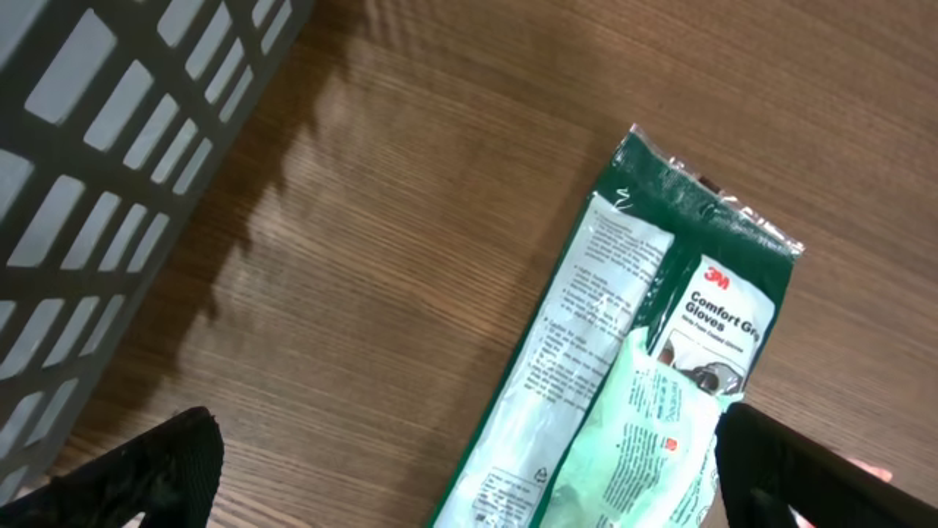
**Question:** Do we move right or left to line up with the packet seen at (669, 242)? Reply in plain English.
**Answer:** For the packet seen at (669, 242), it's right.

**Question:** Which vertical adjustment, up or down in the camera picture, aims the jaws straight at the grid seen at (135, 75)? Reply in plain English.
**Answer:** Up, in the camera frame.

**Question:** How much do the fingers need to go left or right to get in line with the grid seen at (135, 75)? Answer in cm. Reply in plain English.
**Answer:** Looks like 9.5 centimetres to the left.

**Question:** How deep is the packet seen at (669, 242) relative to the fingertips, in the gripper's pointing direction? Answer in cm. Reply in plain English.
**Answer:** Approx. 17.9 centimetres.

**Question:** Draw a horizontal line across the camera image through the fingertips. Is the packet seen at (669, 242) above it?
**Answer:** Yes.

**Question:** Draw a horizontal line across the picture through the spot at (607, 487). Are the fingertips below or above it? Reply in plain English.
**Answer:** In the picture, the fingertips are above the spot at (607, 487).

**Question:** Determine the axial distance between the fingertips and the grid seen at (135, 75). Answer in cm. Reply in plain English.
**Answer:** Around 7.4 centimetres to go.

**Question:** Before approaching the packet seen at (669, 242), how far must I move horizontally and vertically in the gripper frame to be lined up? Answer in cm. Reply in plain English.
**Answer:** Shift 11.4 centimetres to the right and 3.5 centimetres down.

